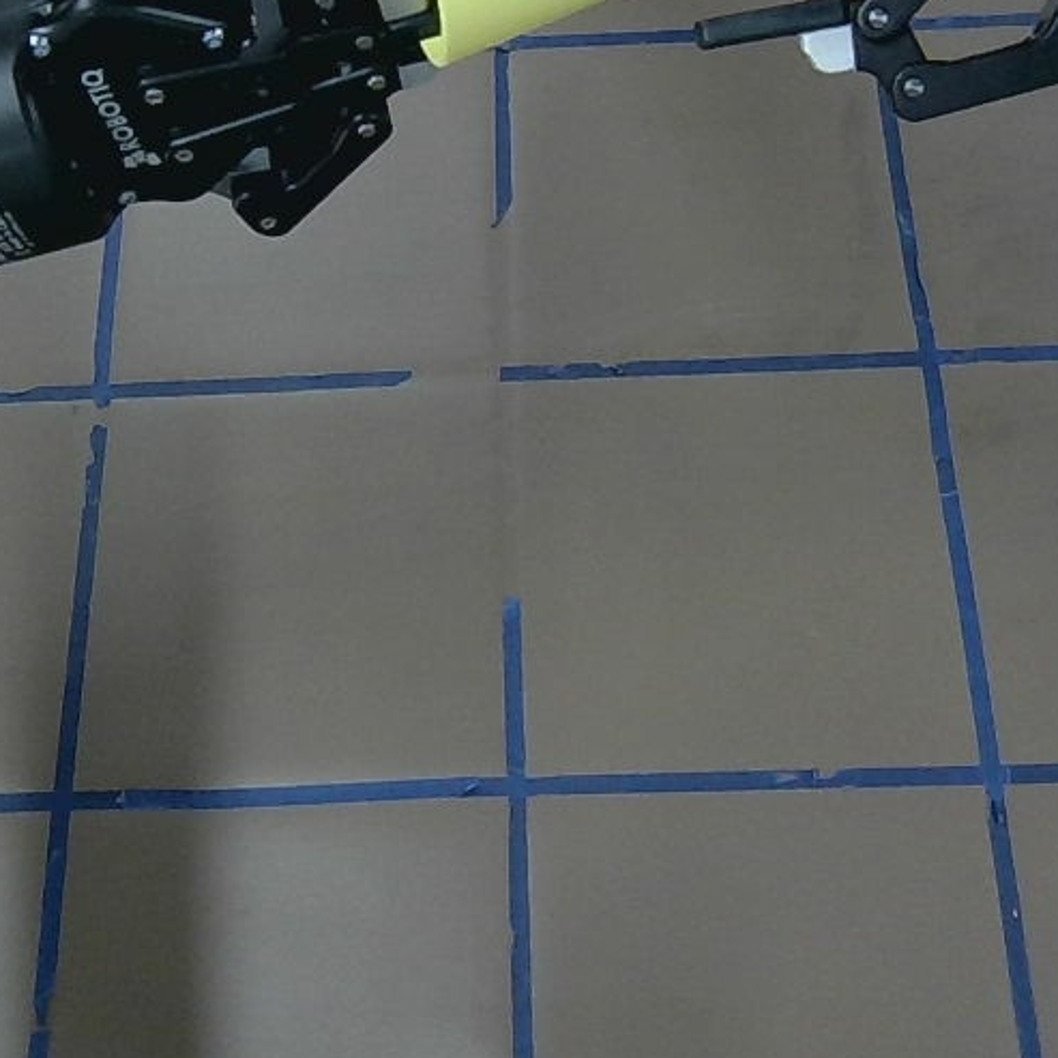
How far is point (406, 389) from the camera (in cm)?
88.2
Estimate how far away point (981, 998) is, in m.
0.73
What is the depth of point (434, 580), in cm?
83.4
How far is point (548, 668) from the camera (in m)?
0.81
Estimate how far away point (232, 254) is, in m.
0.93
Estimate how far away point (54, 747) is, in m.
0.81
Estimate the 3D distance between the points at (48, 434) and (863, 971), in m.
0.54
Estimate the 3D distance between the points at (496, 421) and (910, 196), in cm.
29.3
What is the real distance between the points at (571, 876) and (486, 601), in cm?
15.2
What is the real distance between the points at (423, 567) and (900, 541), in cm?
26.4
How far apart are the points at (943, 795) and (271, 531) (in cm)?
38.7
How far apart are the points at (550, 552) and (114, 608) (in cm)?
24.5
